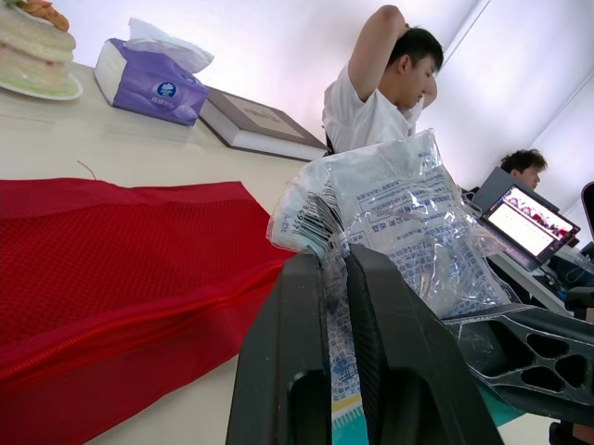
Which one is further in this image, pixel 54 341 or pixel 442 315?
pixel 54 341

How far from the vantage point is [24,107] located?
352 mm

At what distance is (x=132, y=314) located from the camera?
21.1 cm

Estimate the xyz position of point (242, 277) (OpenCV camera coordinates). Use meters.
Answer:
(-0.044, 0.043, 0.289)

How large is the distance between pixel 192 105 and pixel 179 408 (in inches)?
17.66

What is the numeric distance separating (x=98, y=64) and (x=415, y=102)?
2.629 ft

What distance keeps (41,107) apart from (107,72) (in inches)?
4.82

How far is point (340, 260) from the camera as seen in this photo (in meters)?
0.104

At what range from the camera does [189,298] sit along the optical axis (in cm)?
24.6

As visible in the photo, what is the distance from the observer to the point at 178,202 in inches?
13.11

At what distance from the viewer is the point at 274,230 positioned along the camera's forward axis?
0.356 feet

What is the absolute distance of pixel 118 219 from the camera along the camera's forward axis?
10.69 inches

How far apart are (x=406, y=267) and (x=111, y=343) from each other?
6.44 inches

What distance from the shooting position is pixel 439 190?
12.0cm

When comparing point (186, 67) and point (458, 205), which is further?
point (186, 67)

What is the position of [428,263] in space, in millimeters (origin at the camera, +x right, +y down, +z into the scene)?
(40, 12, 113)

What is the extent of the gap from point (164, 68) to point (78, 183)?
27.1 centimetres

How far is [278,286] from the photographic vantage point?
7.7 centimetres

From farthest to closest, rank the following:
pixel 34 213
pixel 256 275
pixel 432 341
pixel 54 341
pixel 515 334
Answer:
pixel 256 275 → pixel 34 213 → pixel 54 341 → pixel 515 334 → pixel 432 341

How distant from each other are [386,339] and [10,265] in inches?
8.54

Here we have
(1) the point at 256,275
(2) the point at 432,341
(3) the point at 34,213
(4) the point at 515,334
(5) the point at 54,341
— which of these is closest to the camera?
(2) the point at 432,341

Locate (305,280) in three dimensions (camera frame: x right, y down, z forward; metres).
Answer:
(0.001, 0.012, 0.076)

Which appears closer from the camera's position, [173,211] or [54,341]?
[54,341]
